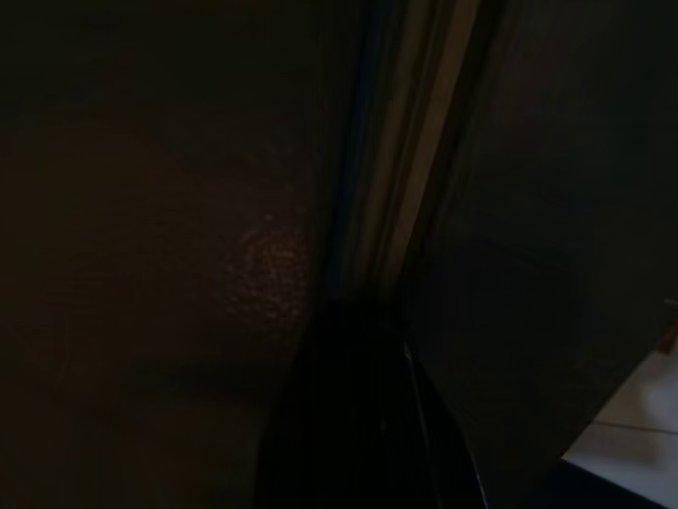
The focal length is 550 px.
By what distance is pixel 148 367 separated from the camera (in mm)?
104

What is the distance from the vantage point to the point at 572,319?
100mm

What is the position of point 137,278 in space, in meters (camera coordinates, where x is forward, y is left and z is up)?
(0.093, 0.035, -0.004)

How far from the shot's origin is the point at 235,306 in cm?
9.6

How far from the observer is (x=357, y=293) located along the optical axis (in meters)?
0.084

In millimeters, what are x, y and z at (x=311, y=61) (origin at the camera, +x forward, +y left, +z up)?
(76, 4, 27)

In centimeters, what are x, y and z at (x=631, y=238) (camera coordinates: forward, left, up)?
(9.2, -4.9, 0.3)

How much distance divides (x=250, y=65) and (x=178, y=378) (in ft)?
0.208

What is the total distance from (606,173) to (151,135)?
69mm

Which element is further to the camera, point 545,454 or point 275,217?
point 545,454

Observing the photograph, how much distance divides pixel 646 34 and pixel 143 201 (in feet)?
0.249

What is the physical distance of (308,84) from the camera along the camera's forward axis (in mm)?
78

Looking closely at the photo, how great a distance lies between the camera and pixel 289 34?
73 mm

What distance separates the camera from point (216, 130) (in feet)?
0.254

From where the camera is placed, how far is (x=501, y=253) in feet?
0.299

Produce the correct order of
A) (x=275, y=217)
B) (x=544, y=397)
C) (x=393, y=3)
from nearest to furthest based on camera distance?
(x=393, y=3) → (x=275, y=217) → (x=544, y=397)

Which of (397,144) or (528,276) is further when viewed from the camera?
(528,276)

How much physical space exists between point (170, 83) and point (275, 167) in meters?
0.019

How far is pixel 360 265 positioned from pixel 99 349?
0.185ft

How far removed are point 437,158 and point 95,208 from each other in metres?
0.054

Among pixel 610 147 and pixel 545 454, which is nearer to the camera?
pixel 610 147

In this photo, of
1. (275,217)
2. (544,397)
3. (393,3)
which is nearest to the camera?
(393,3)

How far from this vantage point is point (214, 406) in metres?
0.111
